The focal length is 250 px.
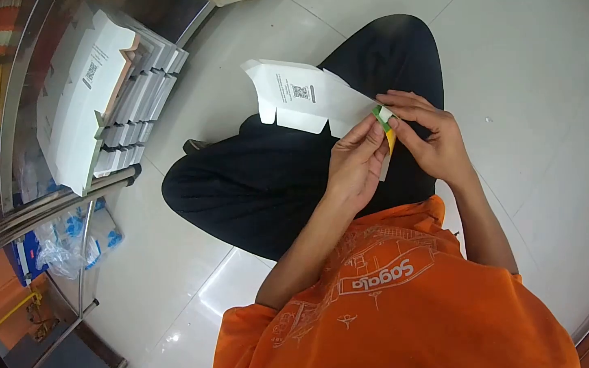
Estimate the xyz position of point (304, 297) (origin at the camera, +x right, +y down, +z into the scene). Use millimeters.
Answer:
(12, 164, 336)

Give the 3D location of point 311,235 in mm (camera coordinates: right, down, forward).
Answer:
(22, 69, 330)

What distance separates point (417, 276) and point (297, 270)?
17.3cm

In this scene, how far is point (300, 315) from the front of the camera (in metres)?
0.302

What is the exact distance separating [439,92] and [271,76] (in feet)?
0.993

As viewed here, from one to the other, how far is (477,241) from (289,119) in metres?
0.397

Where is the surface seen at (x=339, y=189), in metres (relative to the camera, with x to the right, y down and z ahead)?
(0.056, 0.007, 0.308)

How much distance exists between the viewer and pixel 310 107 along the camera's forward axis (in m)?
0.446

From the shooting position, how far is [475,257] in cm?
28.8

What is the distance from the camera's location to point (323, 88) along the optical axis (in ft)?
1.289

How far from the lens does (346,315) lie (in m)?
0.225

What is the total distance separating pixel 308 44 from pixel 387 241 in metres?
0.474

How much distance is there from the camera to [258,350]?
0.245 m

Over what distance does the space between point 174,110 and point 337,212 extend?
552 millimetres

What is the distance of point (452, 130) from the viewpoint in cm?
23.5

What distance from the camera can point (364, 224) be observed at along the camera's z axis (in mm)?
418

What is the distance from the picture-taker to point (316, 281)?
0.355 metres

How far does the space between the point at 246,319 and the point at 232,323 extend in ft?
0.076
